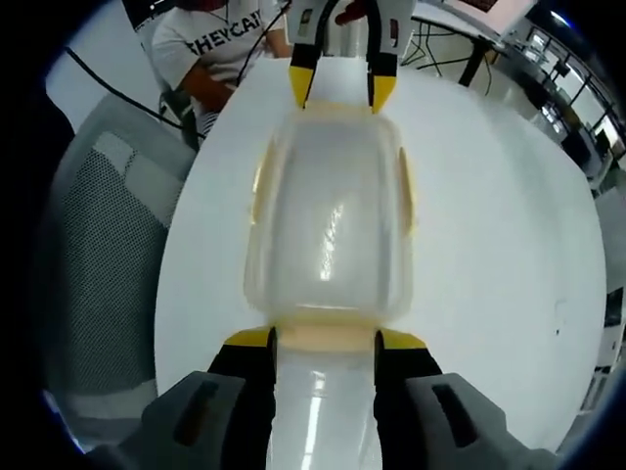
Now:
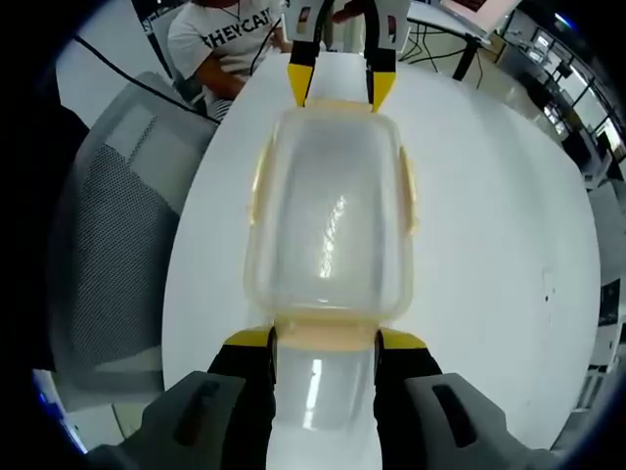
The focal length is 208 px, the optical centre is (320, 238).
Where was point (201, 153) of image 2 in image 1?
[180, 184]
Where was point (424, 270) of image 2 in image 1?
[439, 331]
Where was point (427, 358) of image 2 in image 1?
on the gripper
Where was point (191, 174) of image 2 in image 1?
[170, 211]
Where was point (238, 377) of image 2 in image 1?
on the gripper
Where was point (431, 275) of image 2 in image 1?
[446, 335]
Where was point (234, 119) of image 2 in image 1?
[215, 143]
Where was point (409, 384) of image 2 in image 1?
on the gripper
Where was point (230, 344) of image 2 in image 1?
on the gripper
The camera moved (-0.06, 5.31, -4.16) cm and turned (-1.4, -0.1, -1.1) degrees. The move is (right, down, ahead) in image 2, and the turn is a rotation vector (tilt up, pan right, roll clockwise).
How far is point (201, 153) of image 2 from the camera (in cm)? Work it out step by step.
In image 1: (180, 184)
Lens distortion: too large to triangulate
Depth by eye: about 27.2 cm
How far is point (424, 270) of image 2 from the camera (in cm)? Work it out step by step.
In image 1: (439, 331)
Lens distortion: too large to triangulate
Depth by eye: about 20.7 cm
